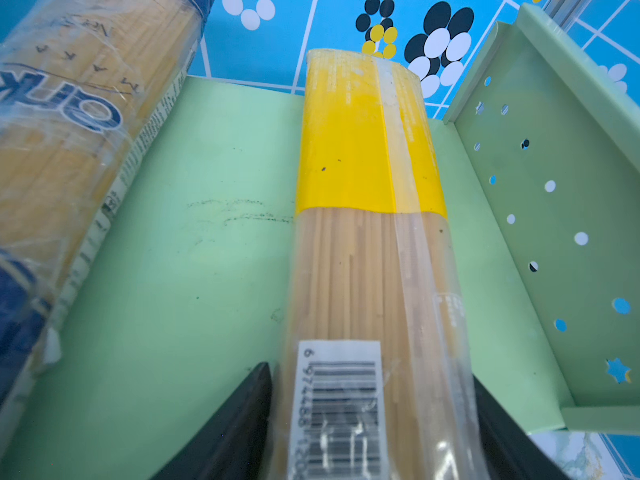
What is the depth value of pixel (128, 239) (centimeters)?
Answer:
12.0
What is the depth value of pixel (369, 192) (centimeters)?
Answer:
10.2
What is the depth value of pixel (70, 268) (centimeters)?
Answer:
10.1
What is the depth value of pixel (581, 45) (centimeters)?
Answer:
35.4
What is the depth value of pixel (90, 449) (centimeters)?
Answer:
8.8
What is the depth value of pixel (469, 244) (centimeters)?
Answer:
14.6
